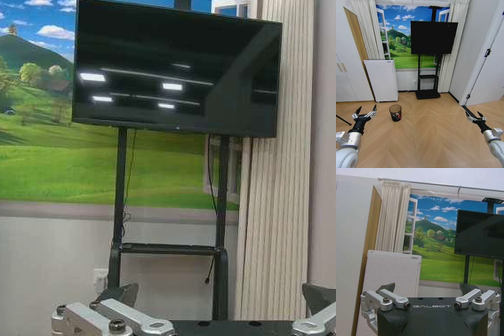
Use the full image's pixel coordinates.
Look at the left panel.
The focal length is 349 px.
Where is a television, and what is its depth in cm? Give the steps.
Location: (177, 69)
Edges: (75, 60), (277, 76)
Size in pixels = √((277 − 75)² + (76 − 60)²) = 203 px
Physical size ≈ 94.0 cm
Distance from the camera = focal length × physical size / size in pixels = 349 × 94.0 / 203 = 161.6 cm
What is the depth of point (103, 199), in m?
1.851
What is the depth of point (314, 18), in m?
1.843
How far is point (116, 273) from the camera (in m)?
1.607
